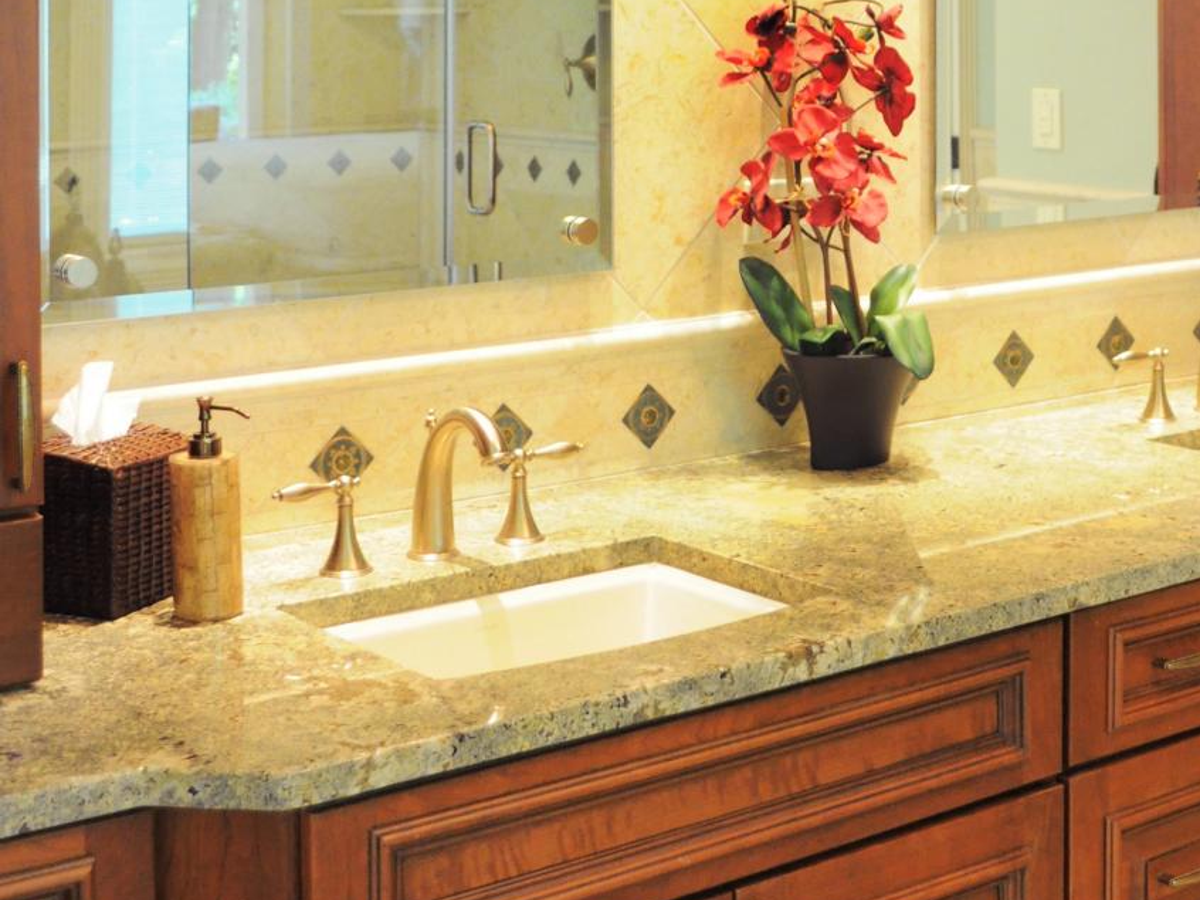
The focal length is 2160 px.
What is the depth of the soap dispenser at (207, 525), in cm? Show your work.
Edge pixels: (205, 397), (208, 624)
Actual size: about 20.4 cm
Size in the image = sqrt((208 - 205)^2 + (624 - 397)^2) = 227 px
Distance = focal length * actual size / size in the image = 2160 * 20.4 / 227 = 194.1 cm
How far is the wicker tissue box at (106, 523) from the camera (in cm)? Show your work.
Edge pixels: (131, 427), (131, 613)
Actual size: about 16.9 cm
Size in the image = 613 - 427 = 186 px
Distance = focal length * actual size / size in the image = 2160 * 16.9 / 186 = 196.3 cm
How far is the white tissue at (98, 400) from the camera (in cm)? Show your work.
Edge pixels: (114, 364), (65, 437)
Actual size: about 8.2 cm
Size in the image = sqrt((114 - 65)^2 + (437 - 364)^2) = 88 px
Distance = focal length * actual size / size in the image = 2160 * 8.2 / 88 = 201.3 cm
